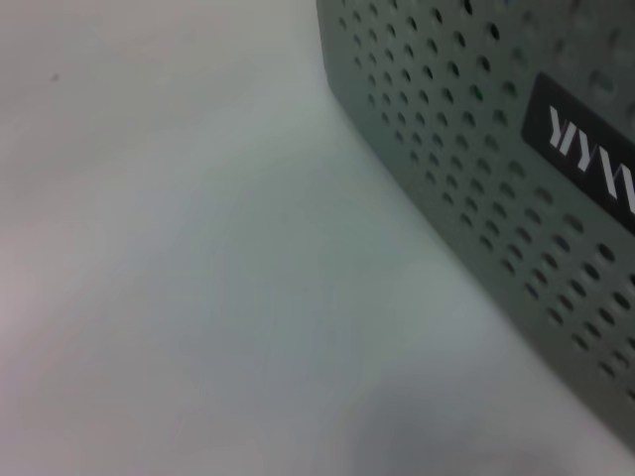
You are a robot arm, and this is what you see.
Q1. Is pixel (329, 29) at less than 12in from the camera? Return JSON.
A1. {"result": true}

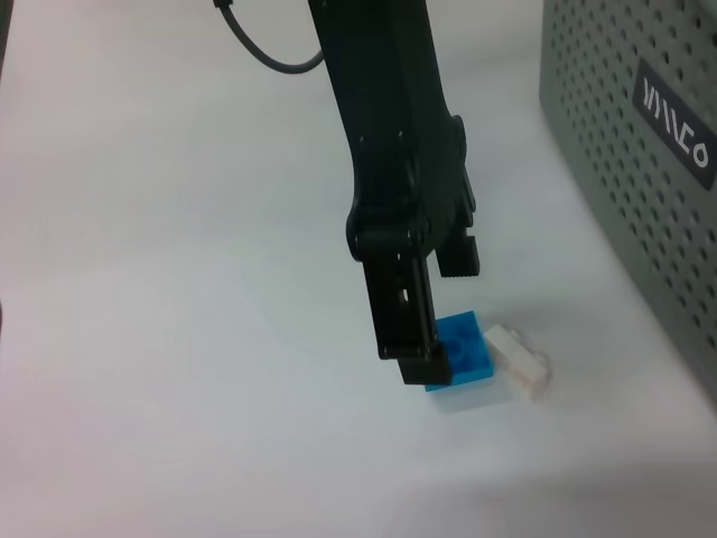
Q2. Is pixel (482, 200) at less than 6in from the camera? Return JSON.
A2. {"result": false}

